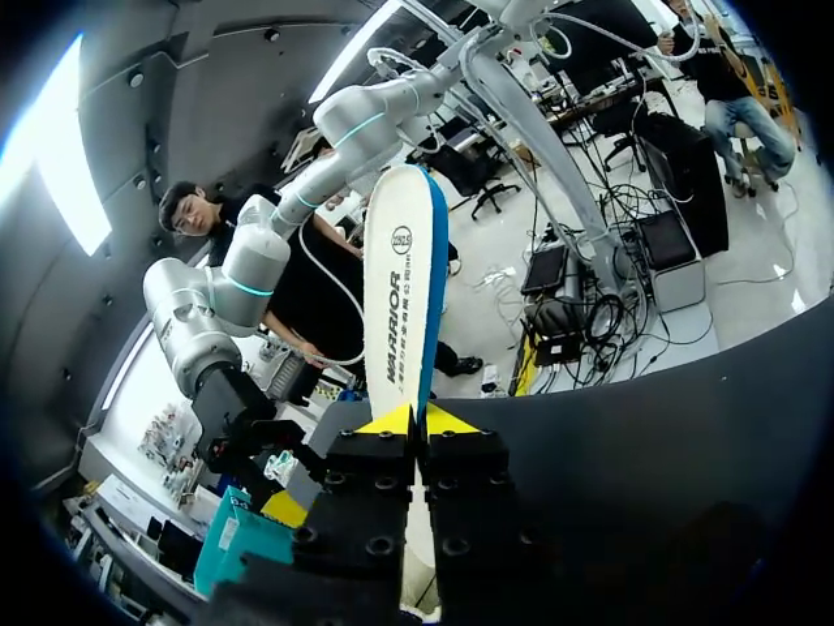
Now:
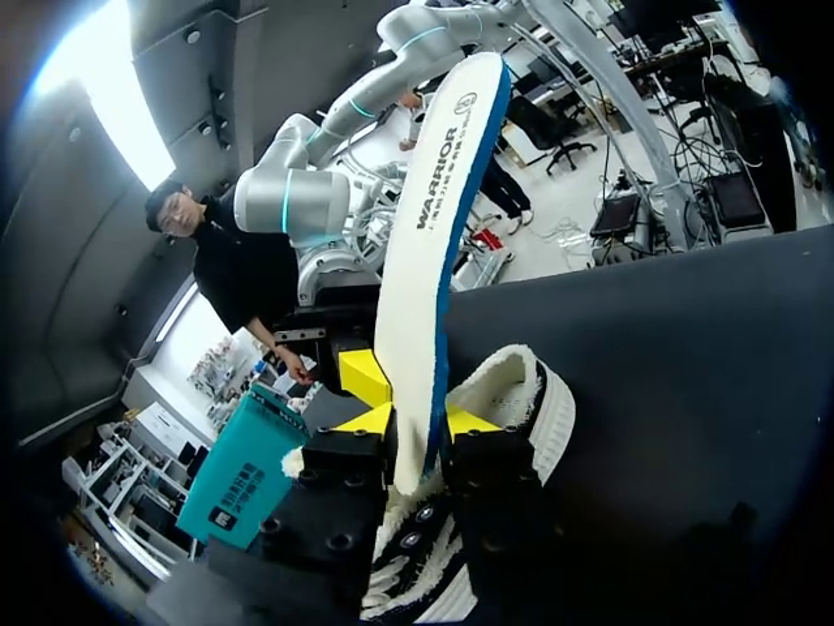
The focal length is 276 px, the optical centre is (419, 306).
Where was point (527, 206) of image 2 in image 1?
[454, 256]
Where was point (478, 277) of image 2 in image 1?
hidden
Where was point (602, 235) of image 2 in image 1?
[533, 292]
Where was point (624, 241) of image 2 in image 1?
[555, 296]
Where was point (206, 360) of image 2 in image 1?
[153, 428]
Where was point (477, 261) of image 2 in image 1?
hidden
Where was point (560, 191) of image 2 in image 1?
[487, 235]
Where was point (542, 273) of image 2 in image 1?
[476, 324]
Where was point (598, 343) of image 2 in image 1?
[537, 469]
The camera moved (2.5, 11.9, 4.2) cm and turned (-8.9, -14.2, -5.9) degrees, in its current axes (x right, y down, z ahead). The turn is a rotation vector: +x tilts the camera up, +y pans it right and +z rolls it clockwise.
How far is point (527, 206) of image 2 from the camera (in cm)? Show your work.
Same point in image 1: (454, 256)
Lens distortion: too large to triangulate
Estimated depth ≈ 226.9 cm
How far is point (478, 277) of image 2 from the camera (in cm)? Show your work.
Same point in image 1: hidden, so can't triangulate
Estimated depth ≈ 181.0 cm
